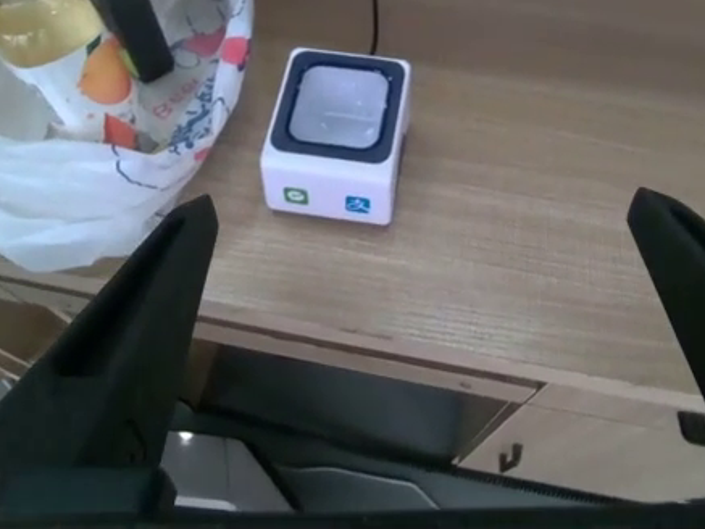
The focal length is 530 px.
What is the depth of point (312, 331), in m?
0.38
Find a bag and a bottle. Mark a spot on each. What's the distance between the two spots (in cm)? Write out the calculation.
Bag: at (60, 200), depth ≈ 34.8 cm
Bottle: at (34, 13), depth ≈ 29.6 cm
Difference in the image plane ≈ 10.4 cm
Depth difference = 34.8 - 29.6 = 5.2 cm
Distance = √(difference in the image plane² + depth difference²) = √(10.4² + 5.2²) = 11.6 cm
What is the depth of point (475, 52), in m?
0.51
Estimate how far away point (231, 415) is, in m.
1.02
